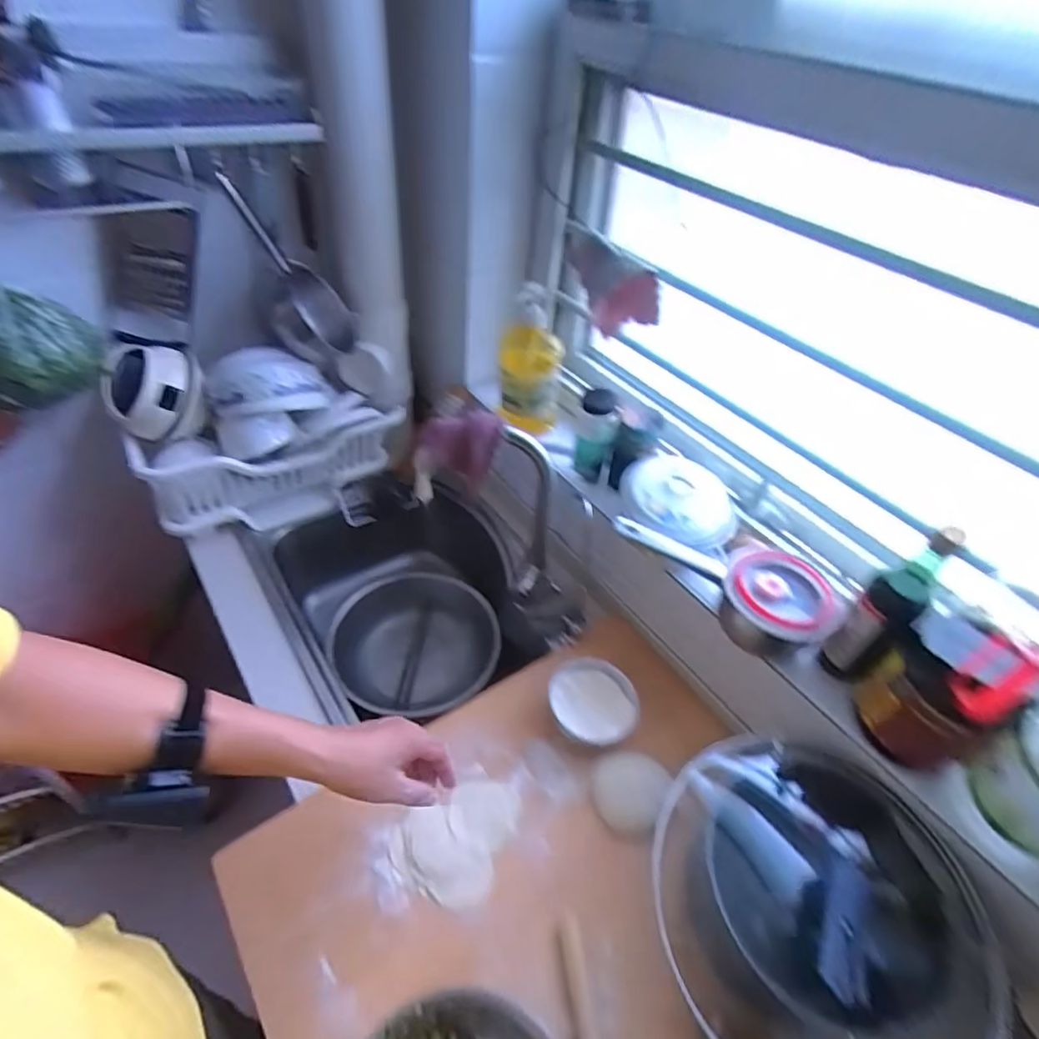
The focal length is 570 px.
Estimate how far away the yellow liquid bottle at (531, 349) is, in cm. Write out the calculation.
Opposite edges: (540, 285), (521, 429)
Real size ≈ 25.3 cm
Size in pixels = √((540 - 521)² + (429 - 285)²) = 145 px
Distance from the camera = focal length × real size / size in pixels = 570 × 25.3 / 145 = 99.5 cm
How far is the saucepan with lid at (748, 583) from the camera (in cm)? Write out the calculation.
Opposite edges: (620, 516), (768, 656)
Real size ≈ 26.9 cm
Size in pixels = √((768 - 620)² + (656 - 516)²) = 204 px
Distance from the camera = focal length × real size / size in pixels = 570 × 26.9 / 204 = 75.2 cm
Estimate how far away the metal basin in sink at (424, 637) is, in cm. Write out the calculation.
Opposite edges: (326, 646), (502, 646)
Real size ≈ 35.8 cm
Size in pixels = 502 - 326 = 176 px
Distance from the camera = focal length × real size / size in pixels = 570 × 35.8 / 176 = 115.9 cm
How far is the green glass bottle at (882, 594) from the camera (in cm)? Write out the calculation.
Opposite edges: (951, 526), (834, 676)
Real size ≈ 21.5 cm
Size in pixels = √((951 - 834)² + (676 - 526)²) = 190 px
Distance from the camera = focal length × real size / size in pixels = 570 × 21.5 / 190 = 64.5 cm
